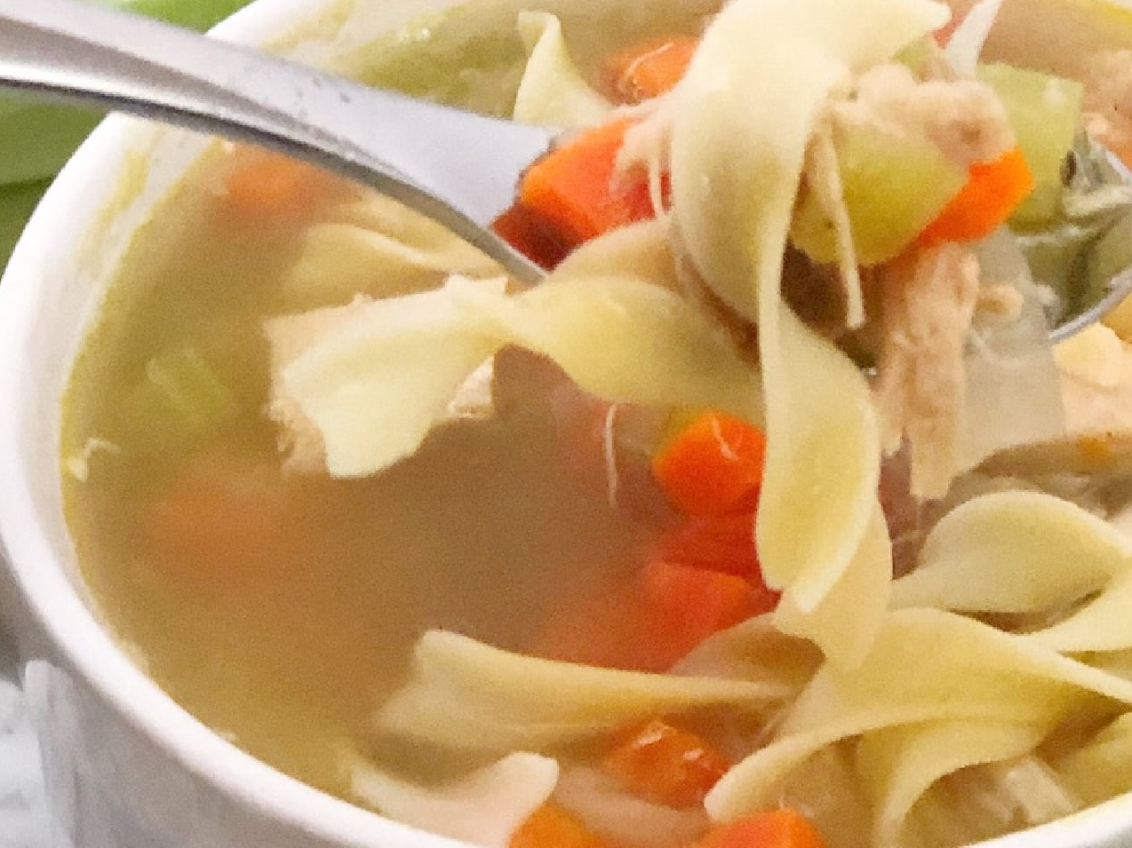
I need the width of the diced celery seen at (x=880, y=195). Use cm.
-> 1.4 cm
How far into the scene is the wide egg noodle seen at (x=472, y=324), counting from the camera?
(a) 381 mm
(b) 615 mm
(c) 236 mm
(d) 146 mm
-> (c) 236 mm
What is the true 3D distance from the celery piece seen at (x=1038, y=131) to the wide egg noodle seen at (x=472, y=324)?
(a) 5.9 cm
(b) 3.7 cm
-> (a) 5.9 cm
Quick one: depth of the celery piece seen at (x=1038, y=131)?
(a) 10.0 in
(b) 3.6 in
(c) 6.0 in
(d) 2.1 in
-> (a) 10.0 in
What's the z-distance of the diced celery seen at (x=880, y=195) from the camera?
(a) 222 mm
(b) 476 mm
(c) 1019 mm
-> (a) 222 mm
